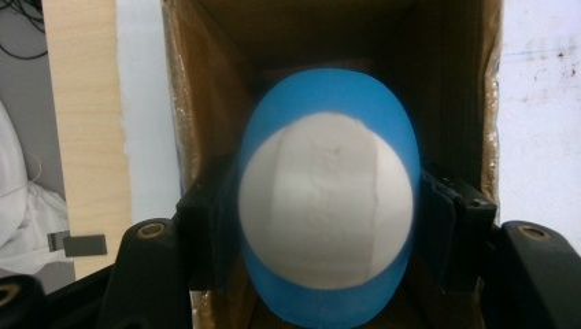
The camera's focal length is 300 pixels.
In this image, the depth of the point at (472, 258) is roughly 7.5 cm.
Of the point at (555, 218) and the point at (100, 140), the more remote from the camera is the point at (100, 140).
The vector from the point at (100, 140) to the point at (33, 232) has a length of 94.7 cm.
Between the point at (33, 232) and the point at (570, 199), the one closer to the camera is the point at (570, 199).
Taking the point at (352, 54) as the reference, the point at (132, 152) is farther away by 5.1 cm.
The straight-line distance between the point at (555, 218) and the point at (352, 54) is 21.2 cm.
